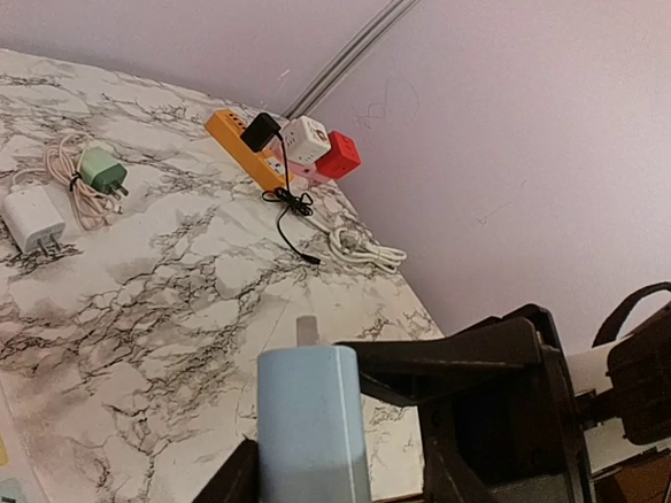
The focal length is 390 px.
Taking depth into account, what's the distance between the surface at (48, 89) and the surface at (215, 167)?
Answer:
Estimated: 0.250 m.
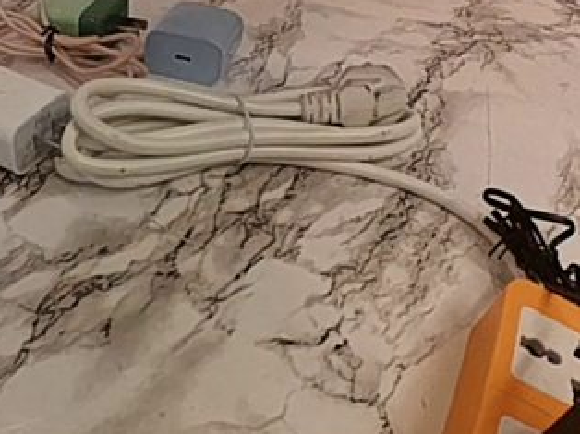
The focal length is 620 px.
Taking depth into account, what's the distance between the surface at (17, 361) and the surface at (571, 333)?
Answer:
Estimated: 0.198 m.
